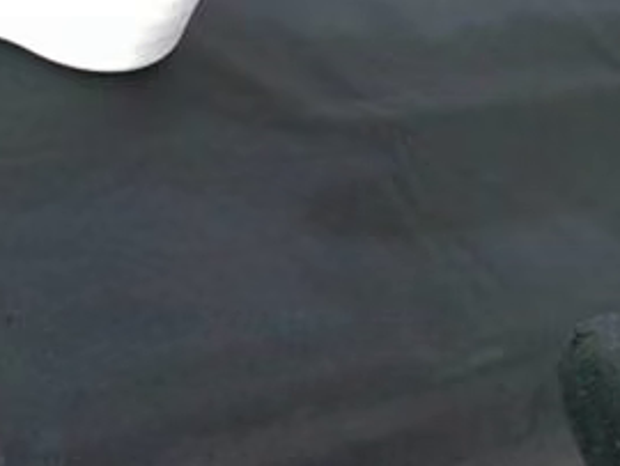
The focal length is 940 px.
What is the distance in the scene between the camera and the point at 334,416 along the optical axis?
0.23m

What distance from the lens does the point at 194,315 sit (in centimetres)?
21.9

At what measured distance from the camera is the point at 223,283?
228 millimetres

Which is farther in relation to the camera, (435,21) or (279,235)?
(435,21)

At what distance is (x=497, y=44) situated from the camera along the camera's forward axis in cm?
35.0

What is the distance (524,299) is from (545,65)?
0.388ft

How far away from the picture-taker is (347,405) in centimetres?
23.1

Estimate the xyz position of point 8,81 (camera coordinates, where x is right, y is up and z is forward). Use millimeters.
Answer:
(-79, 40, 238)

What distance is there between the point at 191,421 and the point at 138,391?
0.01 metres

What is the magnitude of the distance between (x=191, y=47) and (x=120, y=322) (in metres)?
0.10

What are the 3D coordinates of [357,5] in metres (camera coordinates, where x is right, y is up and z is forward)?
(0.015, 0.078, 0.329)

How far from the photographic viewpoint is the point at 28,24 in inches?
9.54

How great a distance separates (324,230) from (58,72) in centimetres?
8.3

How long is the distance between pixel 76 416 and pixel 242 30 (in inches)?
5.68

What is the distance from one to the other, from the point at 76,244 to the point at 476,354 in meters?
0.11

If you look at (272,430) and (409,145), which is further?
(409,145)

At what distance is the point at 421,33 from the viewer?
1.101 ft

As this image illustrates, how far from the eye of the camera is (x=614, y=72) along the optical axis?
1.225 ft

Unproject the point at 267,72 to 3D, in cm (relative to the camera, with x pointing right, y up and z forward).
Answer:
(-1.4, 4.9, 28.5)

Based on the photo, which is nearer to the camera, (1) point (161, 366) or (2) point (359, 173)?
(1) point (161, 366)

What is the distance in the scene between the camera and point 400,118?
0.985 feet
